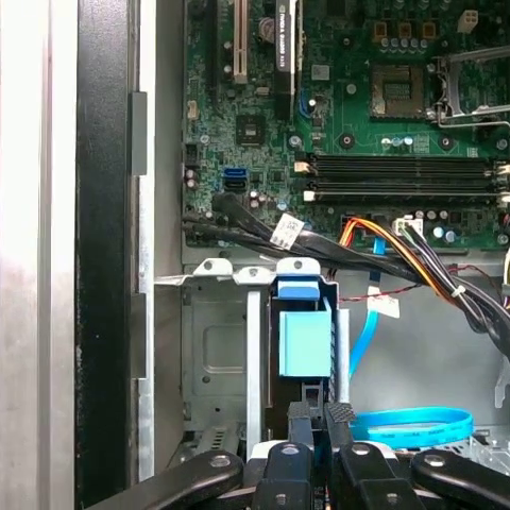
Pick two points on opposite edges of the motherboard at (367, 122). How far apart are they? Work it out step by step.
Actual span ≈ 23.7 cm
Opposite edges: (183, 117), (503, 126)
Apparent span = sqrt((503 - 183)^2 + (126 - 117)^2) = 320 px
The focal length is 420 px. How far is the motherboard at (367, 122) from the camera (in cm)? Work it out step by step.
Distance = focal length * actual span / apparent span = 420 * 23.7 / 320 = 31.1 cm
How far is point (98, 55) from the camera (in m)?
0.152
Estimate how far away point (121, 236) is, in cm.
15.1
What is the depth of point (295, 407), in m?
0.162
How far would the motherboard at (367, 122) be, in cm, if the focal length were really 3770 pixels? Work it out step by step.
Distance = focal length * actual span / apparent span = 3770 * 23.7 / 320 = 279.2 cm
